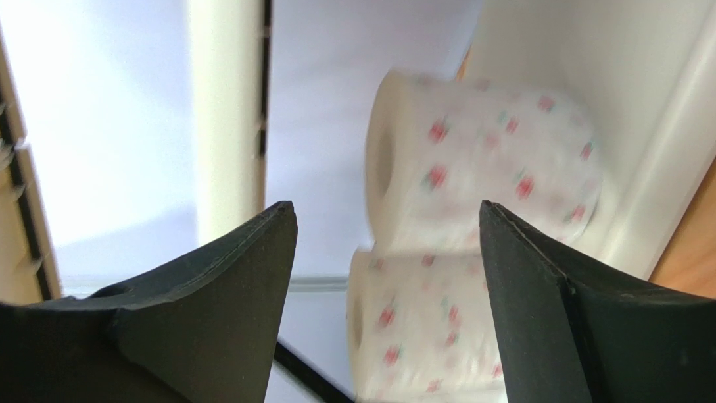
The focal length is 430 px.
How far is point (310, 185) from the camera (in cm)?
72.0
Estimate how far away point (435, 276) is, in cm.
28.7
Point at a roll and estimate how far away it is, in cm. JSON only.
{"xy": [473, 140], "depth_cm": 22.6}
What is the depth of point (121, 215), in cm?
75.1
